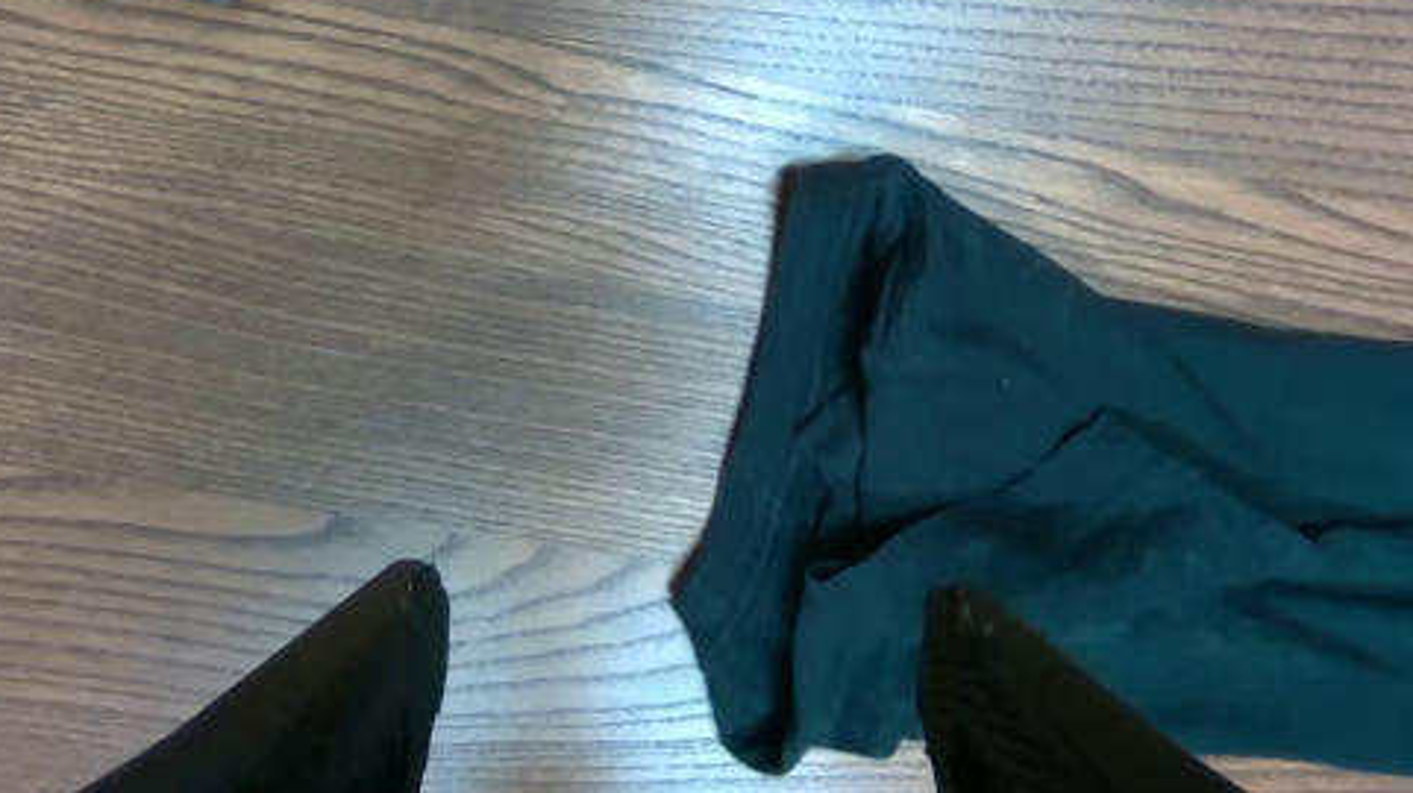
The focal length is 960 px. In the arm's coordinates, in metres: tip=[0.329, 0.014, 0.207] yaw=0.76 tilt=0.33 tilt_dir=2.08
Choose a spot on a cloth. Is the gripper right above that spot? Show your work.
Cloth: at (1291, 521)
Spot straight below the gripper: (630, 285)
Error right in the image ≈ 0.228 m
Error up in the image ≈ -0.080 m
Image right, in the arm's axes = (cos(yaw), sin(yaw)) = (cos(0.76), sin(0.76)) = (0.725, 0.689)
Image up, in the arm's axes = (-sin(yaw), cos(yaw)) = (-0.689, 0.725)
Move = error right × image right + error up × image up = 0.228 × (0.725, 0.689) + (-0.080) × (-0.689, 0.725) = (0.220, 0.099) m
Goal = tip + move = (0.329, 0.014) + (0.220, 0.099) = (0.549, 0.113) m
Distance to move = √(0.220² + 0.099²) = 0.241 m
Lined up (within 0.02 m)? 0.241 ≥ 0.02, so no
